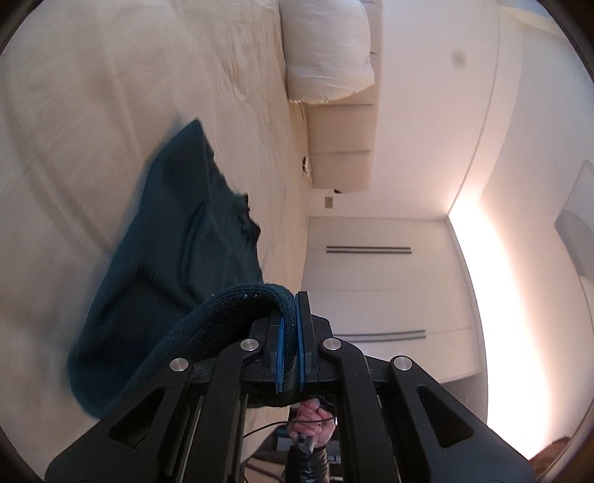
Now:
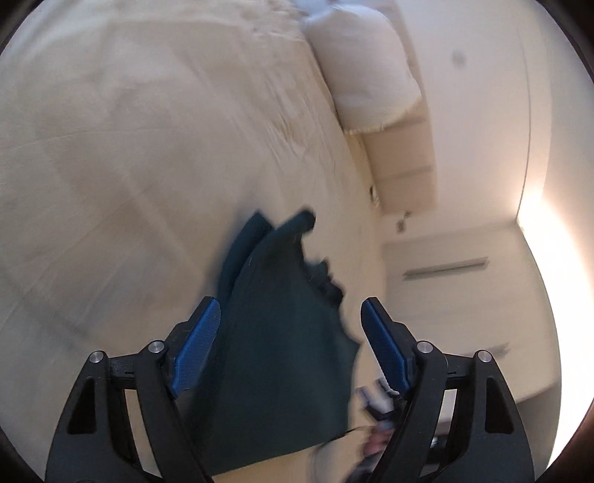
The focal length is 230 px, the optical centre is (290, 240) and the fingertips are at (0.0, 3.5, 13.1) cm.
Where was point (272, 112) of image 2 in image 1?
[224, 56]
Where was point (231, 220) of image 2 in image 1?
[172, 120]
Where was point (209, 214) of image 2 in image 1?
[157, 107]
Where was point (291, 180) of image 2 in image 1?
[228, 114]
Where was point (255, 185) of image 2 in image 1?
[196, 103]
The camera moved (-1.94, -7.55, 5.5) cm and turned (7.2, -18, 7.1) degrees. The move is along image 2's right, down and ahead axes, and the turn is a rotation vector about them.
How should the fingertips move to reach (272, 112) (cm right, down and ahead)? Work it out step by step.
In image 1: (224, 56)
Lens distortion: too large to triangulate
Depth: about 28.0 cm
Right of the camera: about -2.5 cm
Down from the camera: about -17.6 cm
From the fingertips = (right, down, depth) - fingertips = (-2.5, -17.6, 28.0) - (0.0, 3.5, 13.1) = (-2.5, -21.1, 14.9) cm
Is that point where the fingertips would close? no
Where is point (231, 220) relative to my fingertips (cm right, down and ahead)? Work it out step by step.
In image 1: (172, 120)
Lens distortion: too large to triangulate
Depth: about 18.1 cm
Right of the camera: about -4.8 cm
Down from the camera: about -1.6 cm
From the fingertips = (right, down, depth) - fingertips = (-4.8, -1.6, 18.1) - (0.0, 3.5, 13.1) = (-4.8, -5.1, 5.0) cm
Is that point where the fingertips would close? no
